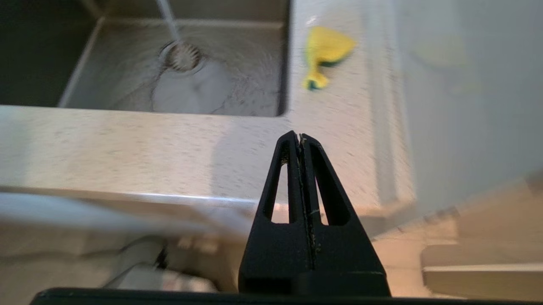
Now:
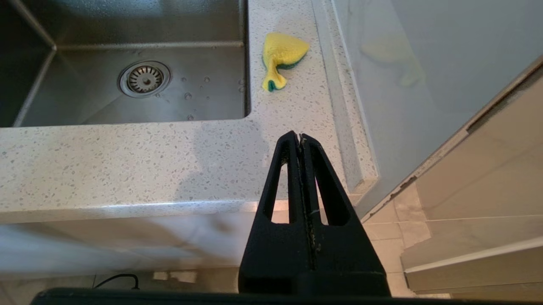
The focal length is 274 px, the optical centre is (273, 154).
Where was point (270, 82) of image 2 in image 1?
[311, 81]
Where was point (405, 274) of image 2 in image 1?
[423, 272]
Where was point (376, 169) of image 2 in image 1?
[413, 190]
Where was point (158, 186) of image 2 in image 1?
[193, 179]
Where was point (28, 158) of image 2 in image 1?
[77, 140]
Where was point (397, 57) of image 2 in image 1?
[455, 79]
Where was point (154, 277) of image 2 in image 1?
[179, 244]
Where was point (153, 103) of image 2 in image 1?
[190, 83]
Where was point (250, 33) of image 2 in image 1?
[294, 24]
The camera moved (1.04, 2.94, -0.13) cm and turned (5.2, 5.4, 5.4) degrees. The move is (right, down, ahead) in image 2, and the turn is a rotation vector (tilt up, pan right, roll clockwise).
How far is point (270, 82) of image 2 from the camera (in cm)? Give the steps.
Match in image 1: (311, 81)
Lens distortion: small
With the camera's turn undone = (311, 81) rotated by (-5.2, -5.4, -5.4) degrees = (279, 106)
Parallax in y = 106 − 82 = 24 px
Pixels from centre = 106 − 154 = -48 px
Depth = (focal length × move down − pixels from centre × move ahead) ÷ parallax = (274 × 2.94 − (-48) × (-0.13)) ÷ 24 = (805.56 − 6.24) ÷ 24 = 799.32 ÷ 24 = 33.3 cm
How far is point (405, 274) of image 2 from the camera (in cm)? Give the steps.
Match in image 1: (423, 272)
Lens distortion: small
With the camera's turn undone = (423, 272) rotated by (-5.2, -5.4, -5.4) degrees = (408, 282)
Parallax in y = 282 − 274 = 8 px, too small to triangulate
Depth ≈ 101.7 cm
